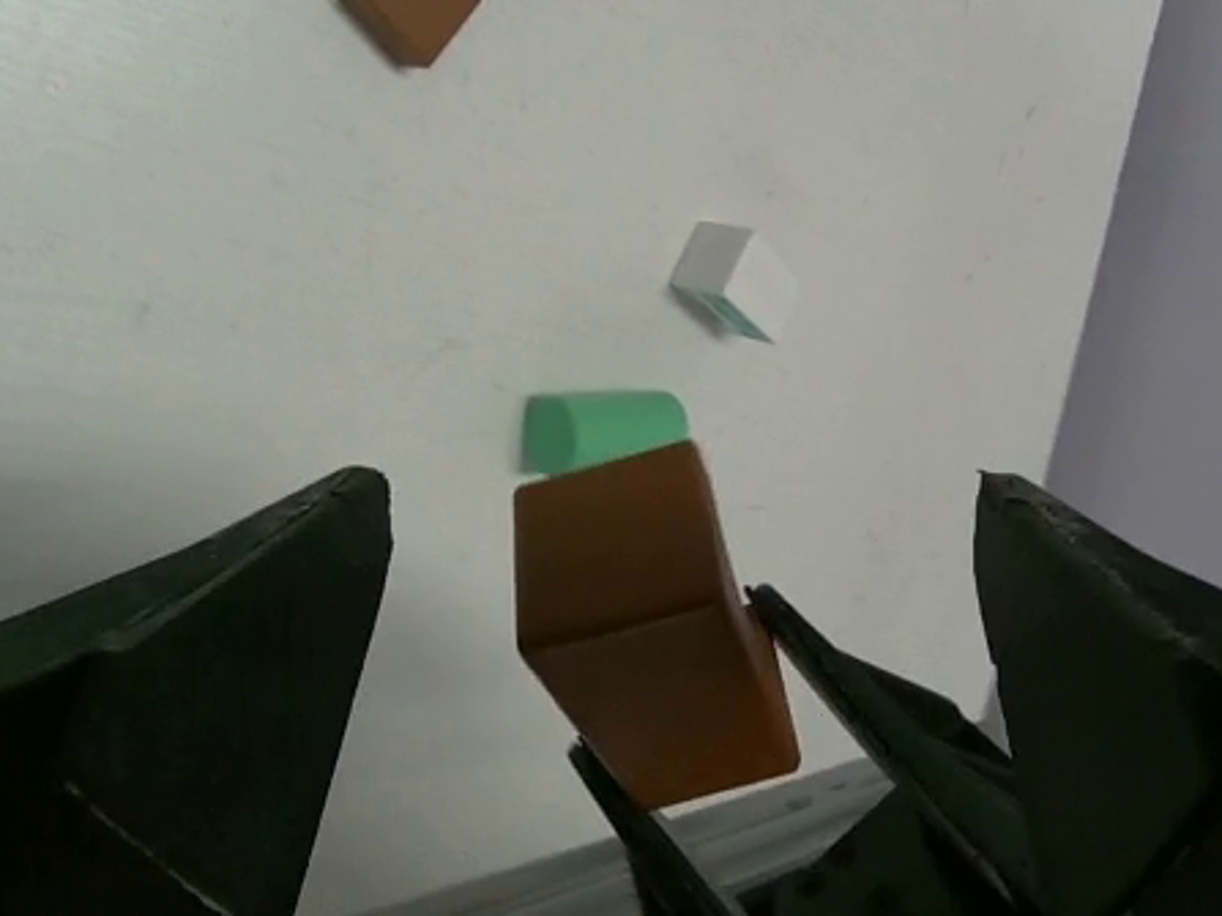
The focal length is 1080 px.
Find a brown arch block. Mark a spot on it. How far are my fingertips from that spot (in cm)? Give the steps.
Where the fingertips would meet: pixel (676, 495), depth: about 14.9 cm
Brown arch block: pixel (641, 638), depth: about 14.8 cm
Ahead = object depth - fingertip depth = 14.8 - 14.9 = -0.1 cm
Right of the fingertips: about -0.5 cm
Down from the fingertips: about 2.0 cm
Straight-line distance = sqrt(ahead^2 + right^2 + down^2) = sqrt((-0.1)^2 + (-0.5)^2 + 2.0^2) = 2.1 cm
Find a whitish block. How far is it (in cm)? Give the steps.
Location: (731, 274)
Opposite edges: (689, 241), (788, 314)
Apparent size = sqrt((788 - 689)^2 + (314 - 241)^2) = 123 px
Real size: about 5.1 cm
Depth = focal length * real size / apparent size = 1080 * 5.1 / 123 = 44.8 cm
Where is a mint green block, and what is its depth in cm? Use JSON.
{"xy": [580, 430], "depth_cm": 39.0}
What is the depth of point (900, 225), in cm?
56.0
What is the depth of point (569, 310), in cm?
39.8
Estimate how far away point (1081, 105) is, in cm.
69.8
